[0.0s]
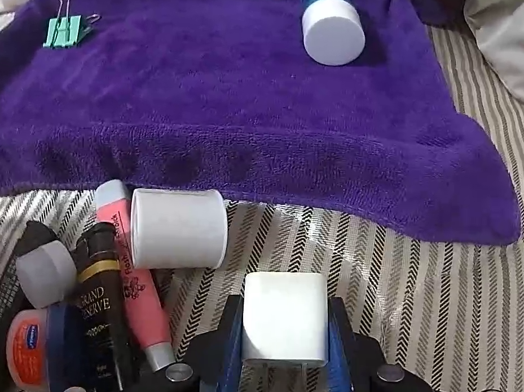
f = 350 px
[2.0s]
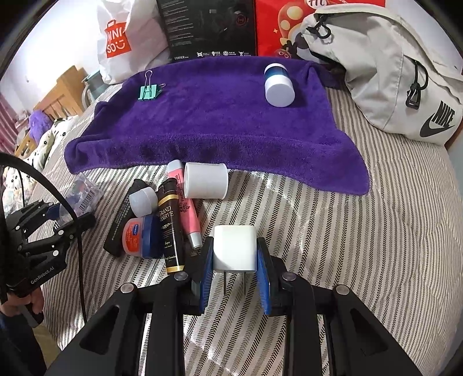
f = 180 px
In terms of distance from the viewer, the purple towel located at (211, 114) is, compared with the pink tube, farther.
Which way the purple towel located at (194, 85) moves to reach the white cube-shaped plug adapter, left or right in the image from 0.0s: right.
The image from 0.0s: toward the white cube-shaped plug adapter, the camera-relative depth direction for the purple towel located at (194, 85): closer
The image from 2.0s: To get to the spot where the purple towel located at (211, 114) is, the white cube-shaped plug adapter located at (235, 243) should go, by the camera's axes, 3.0 centimeters left, 13.0 centimeters up and 9.9 centimeters forward.
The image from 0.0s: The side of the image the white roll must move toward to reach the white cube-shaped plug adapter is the right.
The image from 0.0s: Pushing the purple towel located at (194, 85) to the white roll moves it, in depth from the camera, closer
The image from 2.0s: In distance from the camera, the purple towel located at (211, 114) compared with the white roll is farther.
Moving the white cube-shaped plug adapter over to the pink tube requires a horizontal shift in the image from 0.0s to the left.
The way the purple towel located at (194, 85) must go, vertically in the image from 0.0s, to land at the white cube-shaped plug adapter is down.
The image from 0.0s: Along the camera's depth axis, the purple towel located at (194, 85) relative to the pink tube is farther.
